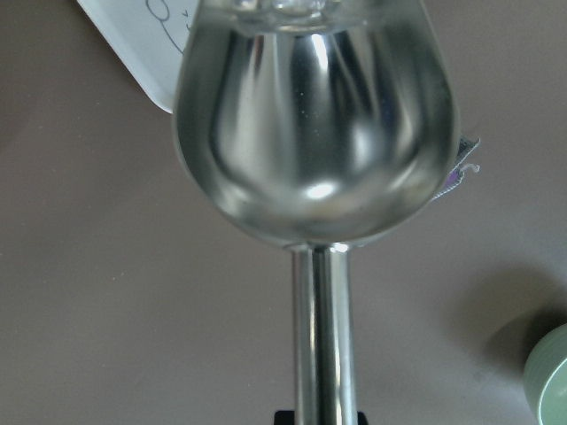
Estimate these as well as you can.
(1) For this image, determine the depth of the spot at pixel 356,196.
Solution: ~115 millimetres
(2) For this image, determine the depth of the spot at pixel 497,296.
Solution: ~387 millimetres
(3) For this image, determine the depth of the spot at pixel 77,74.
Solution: ~302 millimetres
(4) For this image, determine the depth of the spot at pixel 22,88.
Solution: ~301 millimetres
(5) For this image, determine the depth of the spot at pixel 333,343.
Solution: ~101 millimetres
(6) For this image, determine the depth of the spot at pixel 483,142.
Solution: ~346 millimetres
